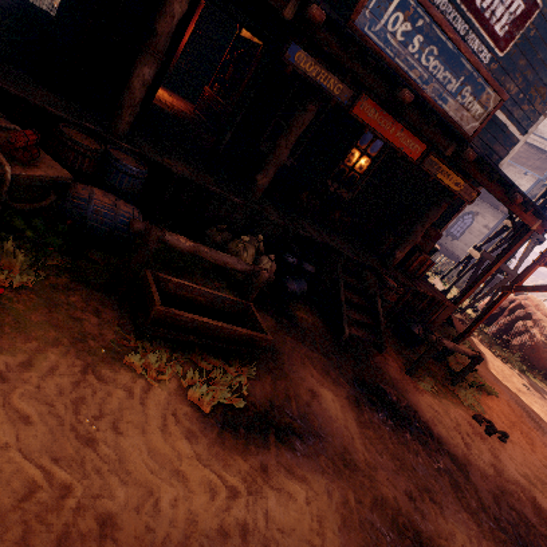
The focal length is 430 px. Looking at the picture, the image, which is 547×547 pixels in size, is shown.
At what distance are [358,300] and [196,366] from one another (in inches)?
189

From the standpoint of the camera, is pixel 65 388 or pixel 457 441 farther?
pixel 457 441

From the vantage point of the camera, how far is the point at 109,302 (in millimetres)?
4481

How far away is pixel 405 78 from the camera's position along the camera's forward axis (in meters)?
7.17

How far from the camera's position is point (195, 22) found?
1390cm

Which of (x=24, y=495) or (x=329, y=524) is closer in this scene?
(x=24, y=495)

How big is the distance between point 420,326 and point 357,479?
6163 mm

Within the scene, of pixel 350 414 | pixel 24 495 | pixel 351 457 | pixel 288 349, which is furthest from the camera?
pixel 288 349

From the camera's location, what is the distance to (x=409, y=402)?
7.26 m

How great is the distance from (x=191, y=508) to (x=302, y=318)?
4.74 m

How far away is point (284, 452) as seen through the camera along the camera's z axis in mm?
4210

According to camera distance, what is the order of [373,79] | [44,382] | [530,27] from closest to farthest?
[44,382] → [373,79] → [530,27]

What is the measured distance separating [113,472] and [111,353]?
4.12 feet

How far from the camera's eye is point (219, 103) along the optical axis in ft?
38.8

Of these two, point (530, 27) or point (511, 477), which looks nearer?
point (511, 477)

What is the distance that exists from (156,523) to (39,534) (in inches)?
30.2

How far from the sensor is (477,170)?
29.2 ft

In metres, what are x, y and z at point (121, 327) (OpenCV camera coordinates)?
(-1.58, 0.57, 4.24)

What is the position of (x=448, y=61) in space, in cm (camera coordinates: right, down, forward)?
(265, -325, 734)

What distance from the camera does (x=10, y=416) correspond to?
8.88 feet

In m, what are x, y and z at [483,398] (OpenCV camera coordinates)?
(4.67, 2.89, 10.09)

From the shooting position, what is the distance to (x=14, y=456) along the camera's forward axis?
2.47 m

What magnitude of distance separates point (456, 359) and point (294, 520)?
9249 mm
